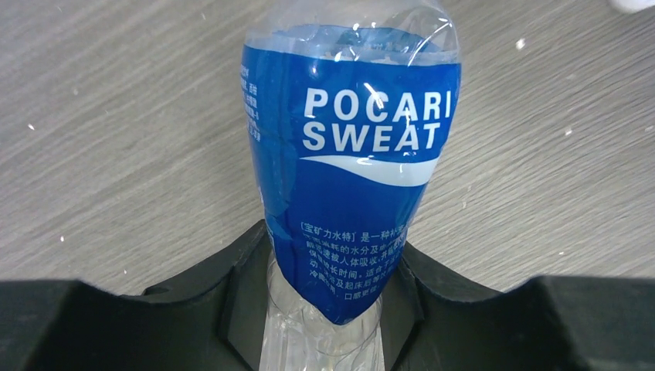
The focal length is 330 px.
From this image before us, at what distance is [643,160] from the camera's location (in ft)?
0.68

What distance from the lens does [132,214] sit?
21.4 centimetres

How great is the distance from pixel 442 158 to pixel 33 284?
0.669 ft

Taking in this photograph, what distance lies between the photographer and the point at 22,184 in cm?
21.2

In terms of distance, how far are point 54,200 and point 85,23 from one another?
0.11 m

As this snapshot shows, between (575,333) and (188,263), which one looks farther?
(188,263)

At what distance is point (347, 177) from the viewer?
74 millimetres

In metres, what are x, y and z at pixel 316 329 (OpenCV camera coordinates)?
(-0.007, 0.086, 0.200)

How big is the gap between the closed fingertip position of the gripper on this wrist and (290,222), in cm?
6.3

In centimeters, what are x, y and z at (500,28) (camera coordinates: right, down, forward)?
(10.4, -9.5, 19.9)

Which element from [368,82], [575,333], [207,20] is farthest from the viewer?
[207,20]

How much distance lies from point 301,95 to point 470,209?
0.579ft

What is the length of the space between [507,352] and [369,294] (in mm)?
50

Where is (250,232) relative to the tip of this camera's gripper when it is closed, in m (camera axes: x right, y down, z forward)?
(-0.026, -0.001, -0.022)

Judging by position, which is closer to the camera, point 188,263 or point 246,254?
point 246,254

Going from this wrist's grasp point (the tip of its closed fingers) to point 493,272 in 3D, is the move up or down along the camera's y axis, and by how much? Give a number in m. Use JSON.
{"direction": "down", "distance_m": 0.038}

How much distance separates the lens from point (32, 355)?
0.03 meters

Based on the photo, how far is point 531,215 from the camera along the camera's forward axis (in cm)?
21.3

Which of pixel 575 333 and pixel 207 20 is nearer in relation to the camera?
pixel 575 333

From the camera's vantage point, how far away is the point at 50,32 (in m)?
0.20

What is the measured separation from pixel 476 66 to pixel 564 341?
201 mm

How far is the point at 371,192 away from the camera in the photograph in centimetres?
7.5

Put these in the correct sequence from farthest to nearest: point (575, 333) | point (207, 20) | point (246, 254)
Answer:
point (207, 20), point (246, 254), point (575, 333)

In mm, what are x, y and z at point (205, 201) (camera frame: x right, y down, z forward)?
(-78, 10, 213)

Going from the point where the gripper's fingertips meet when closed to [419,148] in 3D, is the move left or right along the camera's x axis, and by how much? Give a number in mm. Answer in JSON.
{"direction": "right", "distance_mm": 23}

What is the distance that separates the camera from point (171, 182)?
211 millimetres

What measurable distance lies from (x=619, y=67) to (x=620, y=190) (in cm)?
7.6
